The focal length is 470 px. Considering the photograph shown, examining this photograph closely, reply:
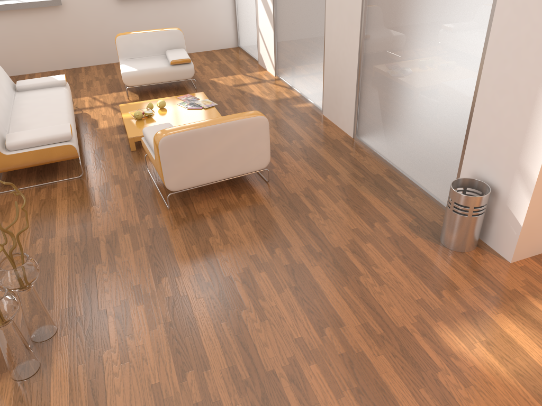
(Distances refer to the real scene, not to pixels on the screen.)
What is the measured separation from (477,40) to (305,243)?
1.74 meters

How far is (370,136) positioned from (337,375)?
105 inches

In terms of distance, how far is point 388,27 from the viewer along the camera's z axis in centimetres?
386

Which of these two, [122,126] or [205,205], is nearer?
[205,205]

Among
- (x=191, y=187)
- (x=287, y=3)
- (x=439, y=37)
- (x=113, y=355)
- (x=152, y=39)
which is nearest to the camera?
(x=113, y=355)

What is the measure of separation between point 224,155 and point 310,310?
1508mm

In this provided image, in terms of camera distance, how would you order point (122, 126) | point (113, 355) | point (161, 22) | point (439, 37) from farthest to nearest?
point (161, 22), point (122, 126), point (439, 37), point (113, 355)

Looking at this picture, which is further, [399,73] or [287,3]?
[287,3]

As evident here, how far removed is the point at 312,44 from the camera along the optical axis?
5296 mm

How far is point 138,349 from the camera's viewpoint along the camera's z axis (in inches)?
103

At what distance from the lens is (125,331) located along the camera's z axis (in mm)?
2724

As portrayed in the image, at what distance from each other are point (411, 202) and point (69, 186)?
2.95 meters

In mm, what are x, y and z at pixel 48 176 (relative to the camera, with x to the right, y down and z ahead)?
(-2058, -248, 4351)

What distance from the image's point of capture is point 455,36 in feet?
10.4

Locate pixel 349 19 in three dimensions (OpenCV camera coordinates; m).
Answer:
(0.73, -1.71, 4.38)

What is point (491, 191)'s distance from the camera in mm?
3139

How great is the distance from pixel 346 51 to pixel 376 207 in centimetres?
173

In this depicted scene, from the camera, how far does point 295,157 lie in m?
4.51

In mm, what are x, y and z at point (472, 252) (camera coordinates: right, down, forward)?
(1384, 343, 3216)

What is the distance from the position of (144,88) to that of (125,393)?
4.82 metres

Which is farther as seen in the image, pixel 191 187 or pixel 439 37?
pixel 191 187

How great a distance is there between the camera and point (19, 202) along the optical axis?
397cm

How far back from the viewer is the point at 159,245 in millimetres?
3411
